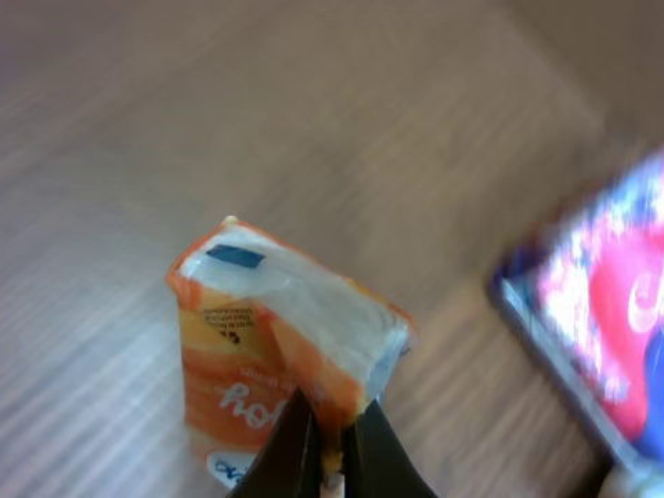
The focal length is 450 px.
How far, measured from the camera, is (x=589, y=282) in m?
0.219

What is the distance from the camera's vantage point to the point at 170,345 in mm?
215

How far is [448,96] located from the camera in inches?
11.21

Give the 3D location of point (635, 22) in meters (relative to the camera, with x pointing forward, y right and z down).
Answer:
(0.341, 0.234, -0.174)

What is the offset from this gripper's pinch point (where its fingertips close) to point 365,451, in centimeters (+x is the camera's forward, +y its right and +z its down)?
(-2.8, 0.5, -0.4)

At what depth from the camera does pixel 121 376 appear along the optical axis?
207 mm

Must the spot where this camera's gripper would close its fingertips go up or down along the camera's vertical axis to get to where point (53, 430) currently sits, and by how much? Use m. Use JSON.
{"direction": "down", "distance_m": 0.046}

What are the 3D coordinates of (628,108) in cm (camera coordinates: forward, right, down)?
(31.7, 21.2, -10.0)

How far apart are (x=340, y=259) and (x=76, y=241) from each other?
0.431 ft

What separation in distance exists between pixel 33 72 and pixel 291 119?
0.134m

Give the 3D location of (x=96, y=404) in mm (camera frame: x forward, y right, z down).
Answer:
(202, -107, 70)

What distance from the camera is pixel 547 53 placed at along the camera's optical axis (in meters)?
0.312

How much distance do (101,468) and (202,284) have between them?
5.96 inches

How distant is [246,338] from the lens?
0.099 m

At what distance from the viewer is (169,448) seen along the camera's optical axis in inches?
8.07

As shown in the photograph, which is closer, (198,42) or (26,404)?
(26,404)

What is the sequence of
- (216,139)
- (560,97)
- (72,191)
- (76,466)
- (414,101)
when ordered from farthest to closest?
(560,97), (414,101), (216,139), (72,191), (76,466)

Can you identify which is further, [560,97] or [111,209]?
[560,97]

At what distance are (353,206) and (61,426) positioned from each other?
0.576ft

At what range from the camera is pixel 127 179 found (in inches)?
8.94

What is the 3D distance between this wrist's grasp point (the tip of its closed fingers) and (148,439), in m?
0.147

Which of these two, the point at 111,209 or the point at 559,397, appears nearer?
the point at 111,209

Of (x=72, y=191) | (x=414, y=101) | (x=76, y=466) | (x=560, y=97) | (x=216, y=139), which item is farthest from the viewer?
(x=560, y=97)

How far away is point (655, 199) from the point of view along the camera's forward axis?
0.790 feet

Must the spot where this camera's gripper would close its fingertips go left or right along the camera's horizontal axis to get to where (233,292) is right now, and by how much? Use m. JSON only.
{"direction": "left", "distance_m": 0.021}

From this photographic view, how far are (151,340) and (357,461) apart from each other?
0.173 m
